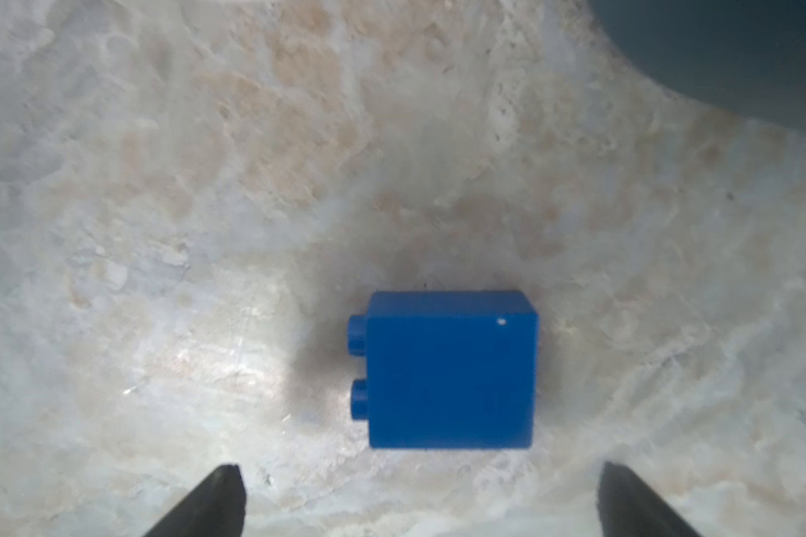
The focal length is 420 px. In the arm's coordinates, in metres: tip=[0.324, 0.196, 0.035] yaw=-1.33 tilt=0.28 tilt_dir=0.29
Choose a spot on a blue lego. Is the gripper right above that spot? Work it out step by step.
Blue lego: at (447, 391)
Spot straight below the gripper: (418, 429)
Offset right in the picture ≈ 0.007 m
Offset up in the picture ≈ 0.019 m
Picture right, in the arm's axes = (cos(yaw), sin(yaw)) = (cos(-1.33), sin(-1.33)) = (0.238, -0.971)
Picture up, in the arm's axes = (-sin(yaw), cos(yaw)) = (0.971, 0.238)
Move = offset right × picture right + offset up × picture up = 0.007 × (0.238, -0.971) + 0.019 × (0.971, 0.238) = (0.020, -0.002) m
New position = tip + move = (0.324, 0.196) + (0.020, -0.002) = (0.344, 0.194) m
Length of the move = √(0.020² + (-0.002)²) = 0.02010 m
Lined up (within 0.02 m)? 0.02010 ≥ 0.02, so no
